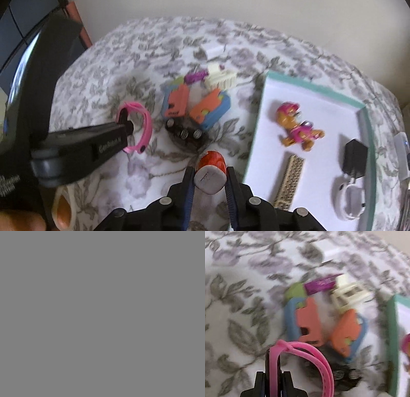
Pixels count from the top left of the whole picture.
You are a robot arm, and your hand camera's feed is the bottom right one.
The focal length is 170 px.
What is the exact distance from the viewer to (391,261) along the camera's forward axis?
364 millimetres

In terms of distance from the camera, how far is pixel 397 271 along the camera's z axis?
34.8cm

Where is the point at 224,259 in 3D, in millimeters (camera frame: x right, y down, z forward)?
(-138, -100, 253)

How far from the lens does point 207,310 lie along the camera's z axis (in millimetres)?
199

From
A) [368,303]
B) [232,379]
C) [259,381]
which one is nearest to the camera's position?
[259,381]

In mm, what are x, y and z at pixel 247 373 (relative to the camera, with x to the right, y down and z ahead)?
(-67, 68, 172)

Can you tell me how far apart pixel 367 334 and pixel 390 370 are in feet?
0.211

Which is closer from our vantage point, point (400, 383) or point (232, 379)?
point (232, 379)

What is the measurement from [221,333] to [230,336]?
1.3 cm

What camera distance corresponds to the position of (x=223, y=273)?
0.778ft

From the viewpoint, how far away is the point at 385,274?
32.4 centimetres

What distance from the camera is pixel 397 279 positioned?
330mm

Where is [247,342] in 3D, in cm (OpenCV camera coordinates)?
(-7.3, 3.5, 19.1)

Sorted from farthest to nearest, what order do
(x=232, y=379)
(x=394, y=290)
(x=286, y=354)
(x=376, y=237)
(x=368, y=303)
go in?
(x=376, y=237)
(x=394, y=290)
(x=368, y=303)
(x=286, y=354)
(x=232, y=379)

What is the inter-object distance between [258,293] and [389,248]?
0.378 metres

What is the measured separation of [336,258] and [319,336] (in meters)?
0.182

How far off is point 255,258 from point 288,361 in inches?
7.24

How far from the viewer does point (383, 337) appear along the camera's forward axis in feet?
0.796

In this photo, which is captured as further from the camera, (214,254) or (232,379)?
(214,254)

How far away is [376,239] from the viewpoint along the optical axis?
40.5 centimetres

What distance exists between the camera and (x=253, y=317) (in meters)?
0.209

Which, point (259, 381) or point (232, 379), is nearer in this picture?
point (259, 381)

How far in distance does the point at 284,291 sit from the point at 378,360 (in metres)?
0.172
